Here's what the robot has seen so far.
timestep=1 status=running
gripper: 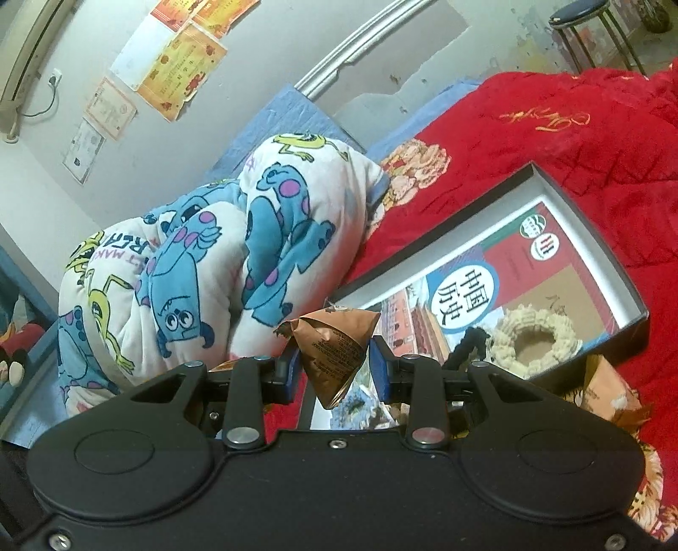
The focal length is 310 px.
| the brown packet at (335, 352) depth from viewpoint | 133 mm |
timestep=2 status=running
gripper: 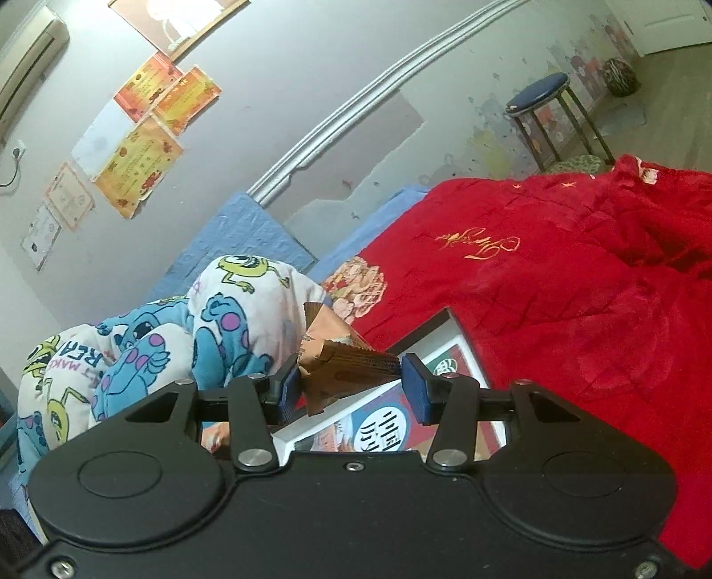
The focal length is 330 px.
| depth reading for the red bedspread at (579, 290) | 257 mm |
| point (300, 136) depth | 1174 mm |
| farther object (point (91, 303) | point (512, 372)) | Point (91, 303) |
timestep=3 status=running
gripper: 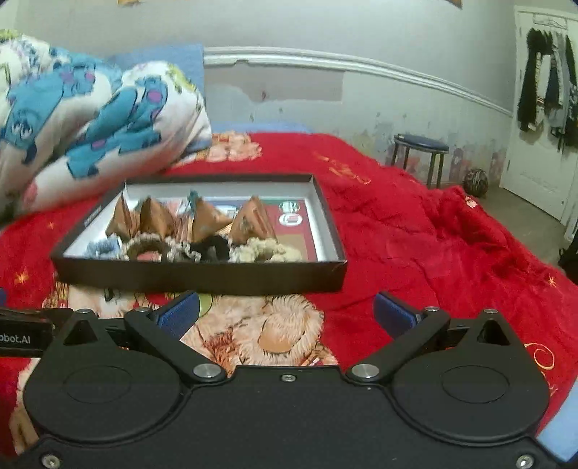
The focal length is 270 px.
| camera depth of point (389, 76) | 1329 mm |
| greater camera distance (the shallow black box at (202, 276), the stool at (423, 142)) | The stool |
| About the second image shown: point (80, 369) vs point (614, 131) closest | Point (80, 369) |
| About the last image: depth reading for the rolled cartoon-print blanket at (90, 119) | 406 mm |
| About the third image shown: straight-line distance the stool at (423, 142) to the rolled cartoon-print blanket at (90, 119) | 1337 mm |
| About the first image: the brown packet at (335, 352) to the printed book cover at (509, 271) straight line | 208 mm |
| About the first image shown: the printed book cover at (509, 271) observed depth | 262 mm |
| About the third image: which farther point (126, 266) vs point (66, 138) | Point (66, 138) |
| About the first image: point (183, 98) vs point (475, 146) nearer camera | Point (475, 146) |
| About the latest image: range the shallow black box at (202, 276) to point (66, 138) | 463 mm |
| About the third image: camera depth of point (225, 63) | 1066 mm |
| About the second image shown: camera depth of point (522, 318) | 298 mm |
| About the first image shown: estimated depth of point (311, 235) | 485 mm |
